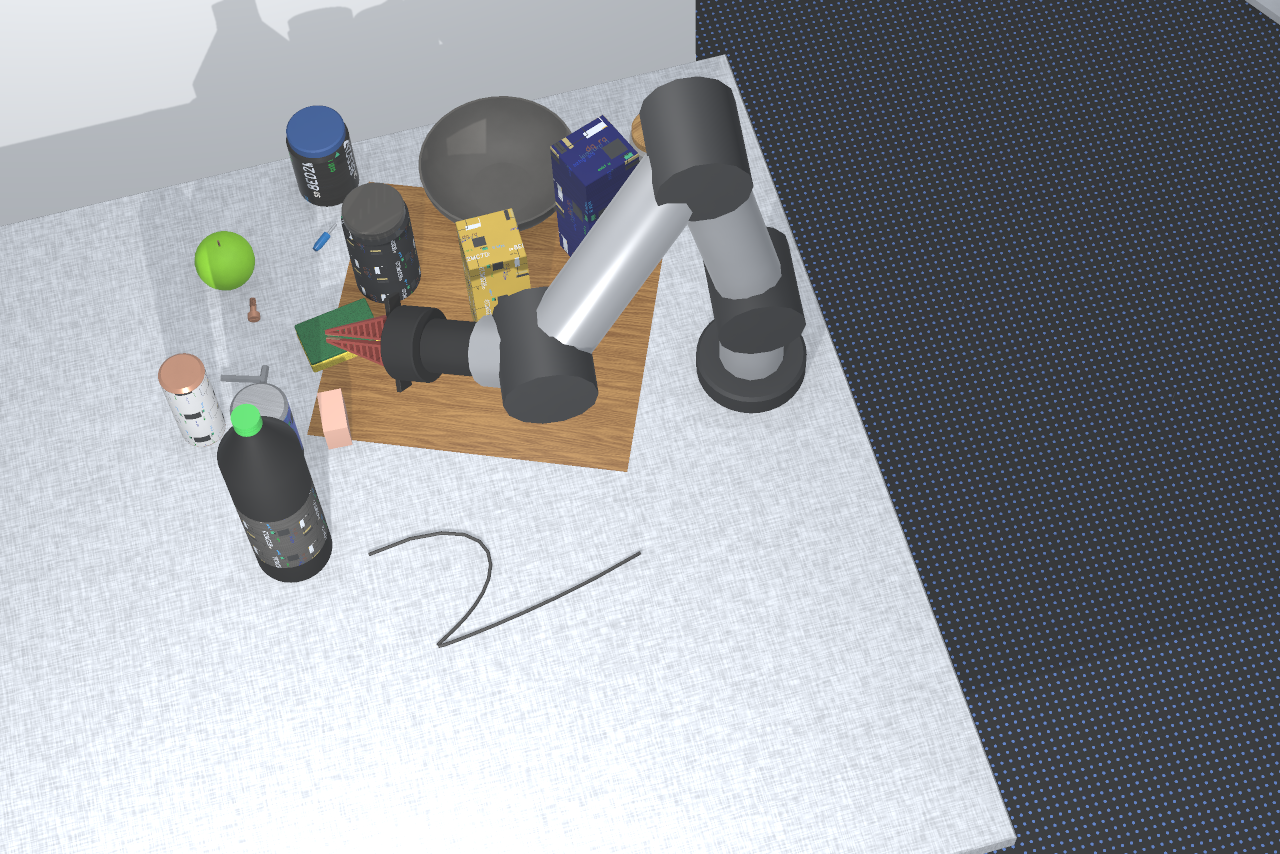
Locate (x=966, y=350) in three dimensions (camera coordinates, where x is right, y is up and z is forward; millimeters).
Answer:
(543, 127, 3720)

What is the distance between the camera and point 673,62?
3165 mm

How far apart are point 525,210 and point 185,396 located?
50.4 cm

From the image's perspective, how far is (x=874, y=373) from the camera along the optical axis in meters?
3.70

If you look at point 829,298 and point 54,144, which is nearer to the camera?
point 54,144

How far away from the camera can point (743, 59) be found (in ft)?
13.20

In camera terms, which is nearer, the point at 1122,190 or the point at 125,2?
the point at 125,2

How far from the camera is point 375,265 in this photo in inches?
103.65

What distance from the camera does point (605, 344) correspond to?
267.9 centimetres

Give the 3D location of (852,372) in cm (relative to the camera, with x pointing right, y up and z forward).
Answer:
(35.2, 9.0, 370.6)

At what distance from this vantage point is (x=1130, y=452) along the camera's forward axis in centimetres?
362.1

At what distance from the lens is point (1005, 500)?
3.58 meters

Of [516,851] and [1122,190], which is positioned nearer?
[516,851]

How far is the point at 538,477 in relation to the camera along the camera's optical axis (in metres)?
2.60

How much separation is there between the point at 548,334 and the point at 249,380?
0.52 meters

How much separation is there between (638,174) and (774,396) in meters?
0.44

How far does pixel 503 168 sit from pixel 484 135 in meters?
0.05

